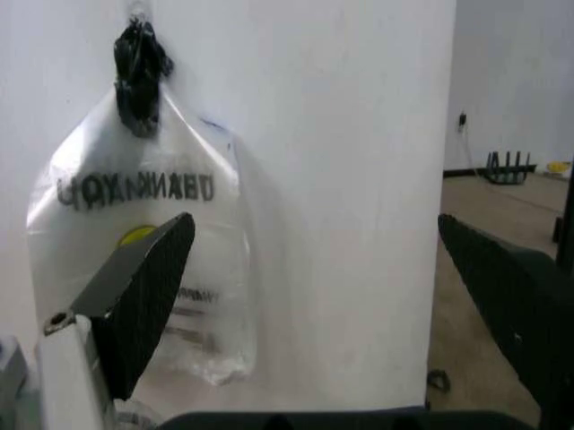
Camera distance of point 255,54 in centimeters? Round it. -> That's 47 centimeters.
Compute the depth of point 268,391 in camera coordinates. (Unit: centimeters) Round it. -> The depth is 58 centimeters.
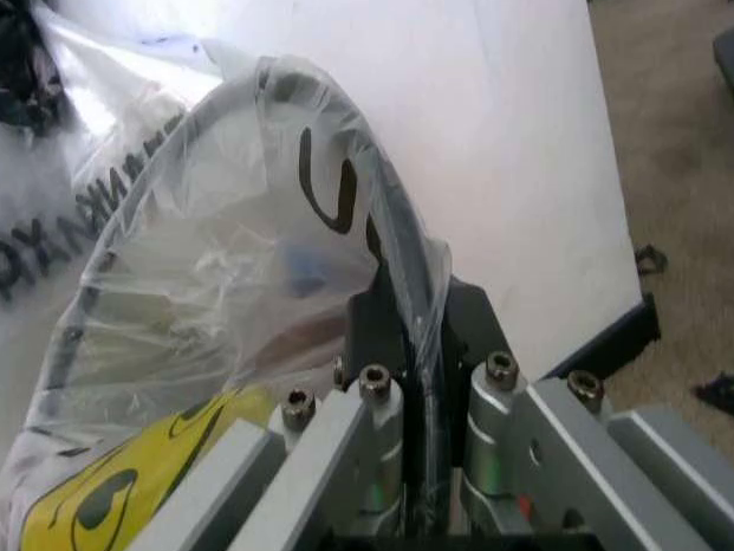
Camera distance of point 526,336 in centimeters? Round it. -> That's 48 centimeters.
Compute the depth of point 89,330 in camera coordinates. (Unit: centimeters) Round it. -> The depth is 19 centimeters.
